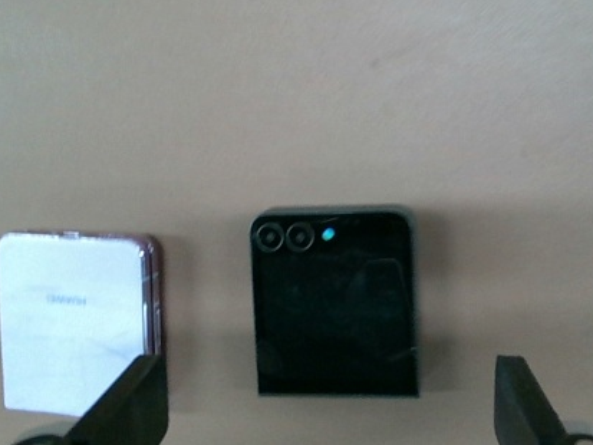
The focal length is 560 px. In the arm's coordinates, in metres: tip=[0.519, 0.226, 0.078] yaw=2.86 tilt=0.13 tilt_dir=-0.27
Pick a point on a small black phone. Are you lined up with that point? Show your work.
Small black phone: pixel (335, 267)
Where the gripper would land: (364, 290)
Error right in the image ≈ -0.013 m
Error up in the image ≈ 0.009 m
Image right, in the arm's axes = (cos(yaw), sin(yaw)) = (cos(2.86), sin(2.86)) = (-0.961, 0.278)
Image up, in the arm's axes = (-sin(yaw), cos(yaw)) = (-0.278, -0.961)
Move = error right · image right + error up · image up = -0.013 · (-0.961, 0.278) + 0.009 · (-0.278, -0.961) = (0.010, -0.012) m
Goal = tip + move = (0.519, 0.226) + (0.010, -0.012) = (0.529, 0.214) m
Length of the move = √(0.010² + (-0.012)²) = 0.016 m
Lined up (within 0.02 m)? 0.016 < 0.02, so yes
